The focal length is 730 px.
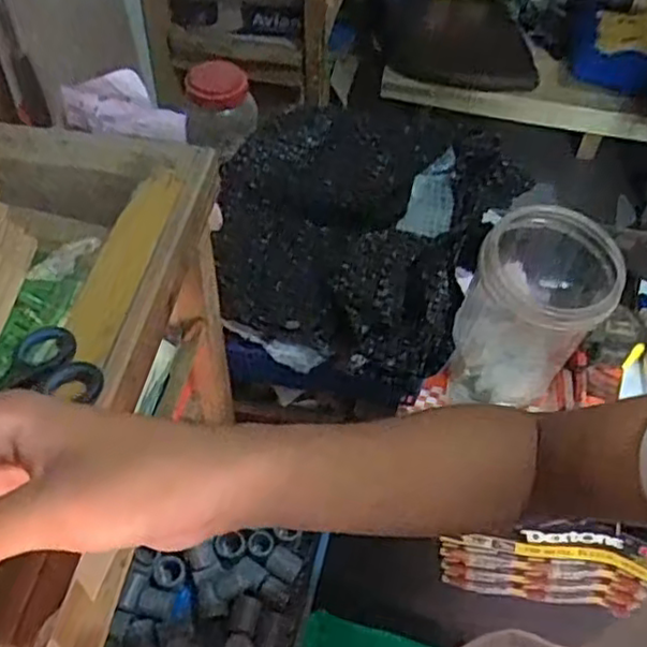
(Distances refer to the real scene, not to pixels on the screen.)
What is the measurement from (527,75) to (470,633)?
137.6 cm

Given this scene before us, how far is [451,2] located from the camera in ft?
6.249

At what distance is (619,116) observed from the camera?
1.863m

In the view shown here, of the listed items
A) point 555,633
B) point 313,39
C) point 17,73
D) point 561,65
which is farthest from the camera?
point 561,65

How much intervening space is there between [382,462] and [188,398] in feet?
1.472

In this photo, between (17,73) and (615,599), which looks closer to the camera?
(17,73)

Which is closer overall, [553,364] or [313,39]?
[553,364]

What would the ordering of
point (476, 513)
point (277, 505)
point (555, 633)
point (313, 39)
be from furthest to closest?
point (313, 39) > point (555, 633) > point (476, 513) > point (277, 505)

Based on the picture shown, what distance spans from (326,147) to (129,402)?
21.99 inches

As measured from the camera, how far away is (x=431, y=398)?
0.861 m

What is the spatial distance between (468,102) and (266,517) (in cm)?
181.5

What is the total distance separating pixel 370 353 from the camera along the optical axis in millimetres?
695

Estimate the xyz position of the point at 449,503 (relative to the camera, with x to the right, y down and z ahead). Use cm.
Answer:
(6.7, 9.7, 39.1)

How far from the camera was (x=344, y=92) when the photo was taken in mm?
2082

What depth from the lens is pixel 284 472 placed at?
0.308 m

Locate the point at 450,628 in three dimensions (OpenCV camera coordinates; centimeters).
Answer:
(22.3, 53.7, 127.8)

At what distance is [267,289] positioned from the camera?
787 mm

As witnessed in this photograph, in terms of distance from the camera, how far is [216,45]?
4.905 ft

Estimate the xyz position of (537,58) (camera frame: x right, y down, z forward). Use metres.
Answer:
(0.539, -0.669, 1.838)

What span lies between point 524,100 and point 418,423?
5.416 ft

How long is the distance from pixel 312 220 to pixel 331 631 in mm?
722

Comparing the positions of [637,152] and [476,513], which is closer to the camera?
[476,513]

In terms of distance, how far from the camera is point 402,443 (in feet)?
1.249
